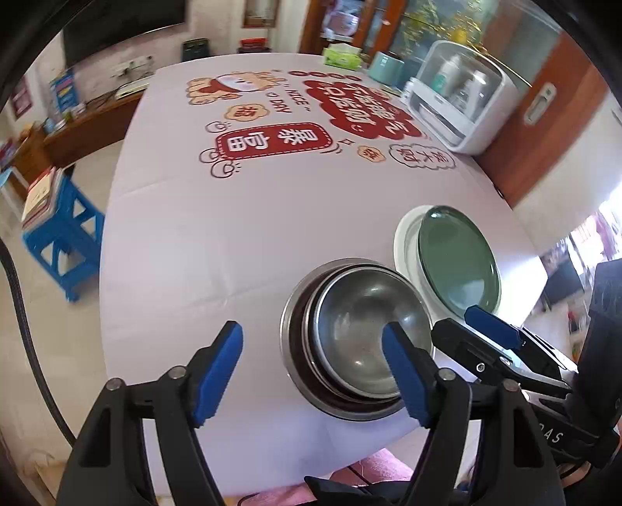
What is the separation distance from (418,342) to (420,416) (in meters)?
0.144

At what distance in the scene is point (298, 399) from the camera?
0.212 meters

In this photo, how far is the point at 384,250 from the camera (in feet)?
1.027

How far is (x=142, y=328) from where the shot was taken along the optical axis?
20.7cm

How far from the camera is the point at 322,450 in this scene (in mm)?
189

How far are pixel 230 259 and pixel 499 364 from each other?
0.870ft

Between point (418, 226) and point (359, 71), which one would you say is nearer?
point (418, 226)

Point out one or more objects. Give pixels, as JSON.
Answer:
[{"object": "clear lid", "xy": [461, 97]}]

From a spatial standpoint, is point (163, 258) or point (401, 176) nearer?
point (163, 258)

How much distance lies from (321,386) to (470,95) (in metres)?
0.669

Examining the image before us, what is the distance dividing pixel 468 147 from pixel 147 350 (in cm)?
76.8

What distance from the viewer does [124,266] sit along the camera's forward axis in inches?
9.10

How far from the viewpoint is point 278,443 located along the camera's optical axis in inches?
7.32

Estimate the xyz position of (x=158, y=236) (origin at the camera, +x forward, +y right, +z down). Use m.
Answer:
(0.258, -0.192, -0.035)

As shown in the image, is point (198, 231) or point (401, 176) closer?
point (198, 231)

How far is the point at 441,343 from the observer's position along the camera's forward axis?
0.407 ft

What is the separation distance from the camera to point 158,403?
5.8 centimetres

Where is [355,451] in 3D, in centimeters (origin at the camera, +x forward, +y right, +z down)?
(19.3, 4.8, 19.8)
